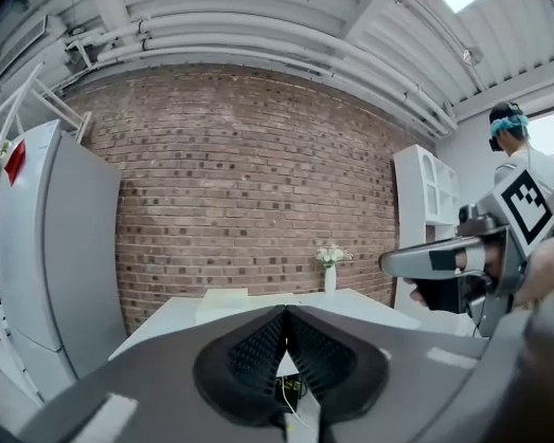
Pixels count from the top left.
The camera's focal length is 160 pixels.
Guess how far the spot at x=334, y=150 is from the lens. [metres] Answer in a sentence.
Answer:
The distance from the camera to the spot at x=334, y=150 is 1.199 m.
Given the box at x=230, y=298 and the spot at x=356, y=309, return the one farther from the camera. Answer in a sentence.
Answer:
Between the box at x=230, y=298 and the spot at x=356, y=309, the object deeper in the scene is the box at x=230, y=298.
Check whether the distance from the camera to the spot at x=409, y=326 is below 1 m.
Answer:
Yep.
